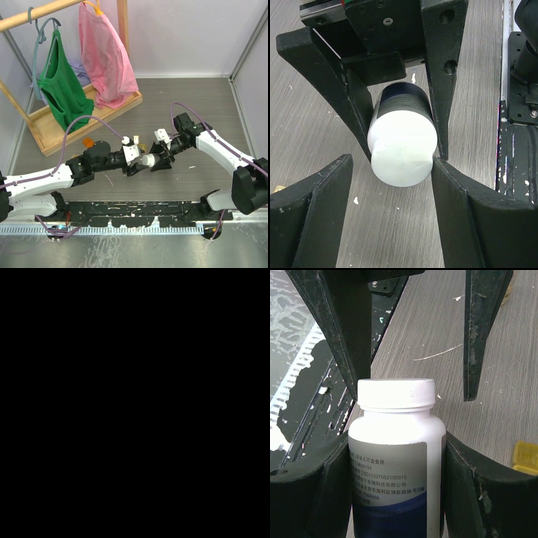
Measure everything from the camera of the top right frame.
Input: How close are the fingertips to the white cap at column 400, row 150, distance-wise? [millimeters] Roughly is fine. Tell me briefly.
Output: About 20 millimeters from the white cap at column 400, row 150.
